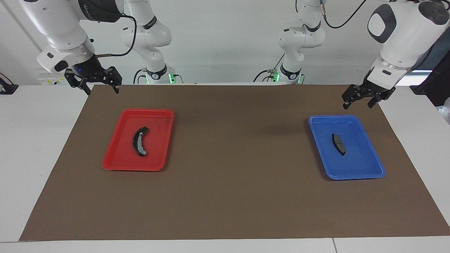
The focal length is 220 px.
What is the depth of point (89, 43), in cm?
56.4
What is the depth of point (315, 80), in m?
2.103
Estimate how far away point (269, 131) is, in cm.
106.9
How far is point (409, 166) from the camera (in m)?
0.973
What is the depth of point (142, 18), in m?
1.006
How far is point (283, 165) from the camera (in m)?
0.962
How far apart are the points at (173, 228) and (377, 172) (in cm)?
88.1
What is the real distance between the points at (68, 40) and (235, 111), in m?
0.766
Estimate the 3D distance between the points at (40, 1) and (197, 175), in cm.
71.7
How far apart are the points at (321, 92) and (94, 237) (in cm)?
125.9
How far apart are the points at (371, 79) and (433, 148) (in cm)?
78.9
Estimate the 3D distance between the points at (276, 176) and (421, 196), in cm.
60.0
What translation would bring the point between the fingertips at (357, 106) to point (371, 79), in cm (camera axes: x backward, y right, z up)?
17.6, -6.8, 5.7
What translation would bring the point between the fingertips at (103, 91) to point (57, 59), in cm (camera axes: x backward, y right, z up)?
20.4, 0.2, 4.5
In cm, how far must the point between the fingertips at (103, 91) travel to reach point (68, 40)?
23.9
